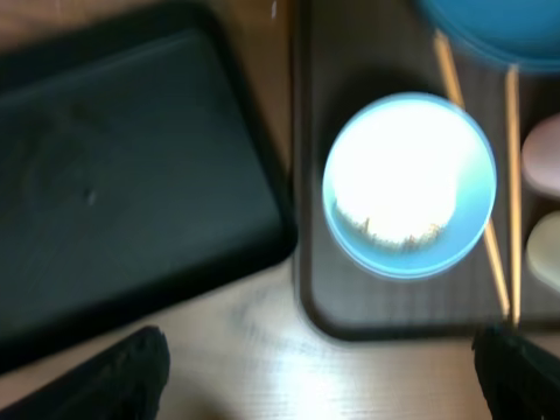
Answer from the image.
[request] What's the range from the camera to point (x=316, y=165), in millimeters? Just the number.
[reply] 289
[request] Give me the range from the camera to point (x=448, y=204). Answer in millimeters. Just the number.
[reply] 280
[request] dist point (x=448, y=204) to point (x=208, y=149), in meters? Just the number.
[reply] 0.187
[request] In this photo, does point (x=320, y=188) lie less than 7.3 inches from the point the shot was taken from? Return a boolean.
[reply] False
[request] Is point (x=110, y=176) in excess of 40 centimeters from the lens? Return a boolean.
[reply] False
